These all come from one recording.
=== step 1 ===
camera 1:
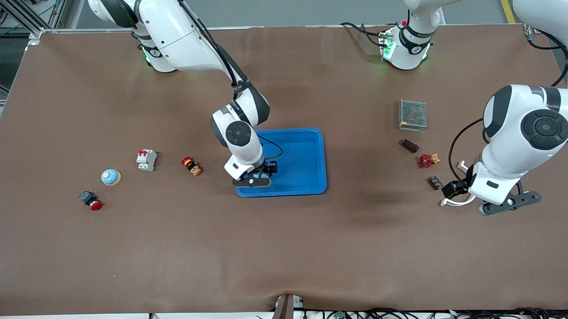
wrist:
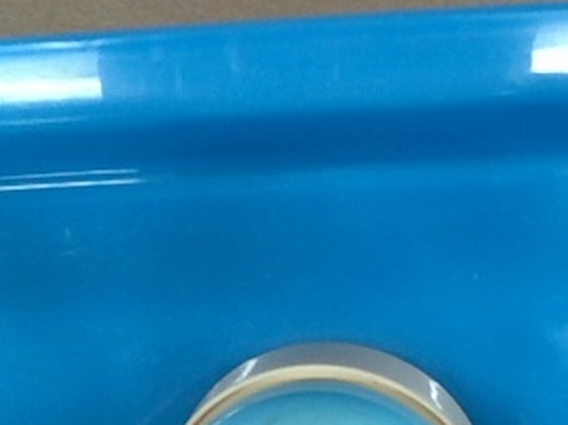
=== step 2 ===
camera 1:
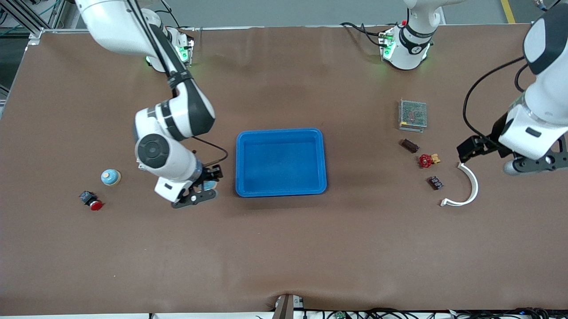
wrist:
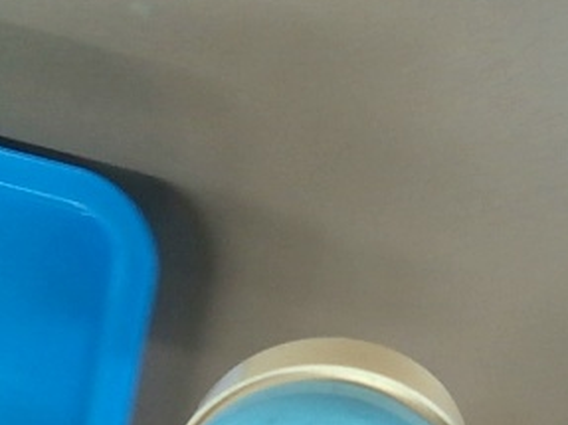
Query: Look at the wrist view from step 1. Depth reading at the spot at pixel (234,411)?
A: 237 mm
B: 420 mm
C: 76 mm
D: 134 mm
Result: D: 134 mm
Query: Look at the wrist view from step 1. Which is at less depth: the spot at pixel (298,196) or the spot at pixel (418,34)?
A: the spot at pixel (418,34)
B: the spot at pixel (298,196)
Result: A: the spot at pixel (418,34)
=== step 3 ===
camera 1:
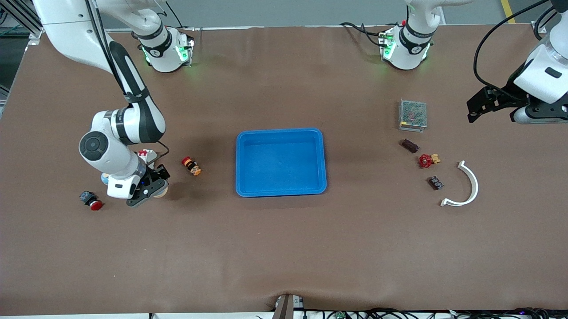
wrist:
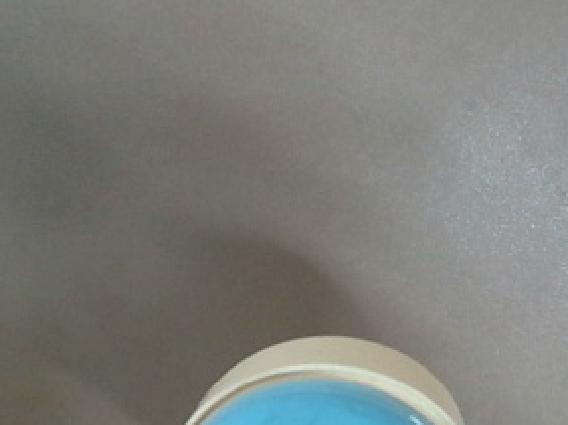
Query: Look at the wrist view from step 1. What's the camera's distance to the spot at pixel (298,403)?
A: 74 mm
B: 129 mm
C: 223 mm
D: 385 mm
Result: B: 129 mm
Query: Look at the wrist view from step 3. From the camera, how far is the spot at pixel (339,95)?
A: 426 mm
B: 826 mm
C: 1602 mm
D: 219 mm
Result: D: 219 mm
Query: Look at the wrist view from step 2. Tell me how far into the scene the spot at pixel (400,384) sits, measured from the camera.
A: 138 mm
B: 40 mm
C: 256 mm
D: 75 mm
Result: A: 138 mm
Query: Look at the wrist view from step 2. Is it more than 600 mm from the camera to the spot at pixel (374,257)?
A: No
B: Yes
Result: A: No
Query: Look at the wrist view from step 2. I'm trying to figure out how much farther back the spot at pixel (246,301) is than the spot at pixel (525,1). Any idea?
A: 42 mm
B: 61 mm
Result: A: 42 mm
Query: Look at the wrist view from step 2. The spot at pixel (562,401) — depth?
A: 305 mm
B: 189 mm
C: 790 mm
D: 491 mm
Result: A: 305 mm
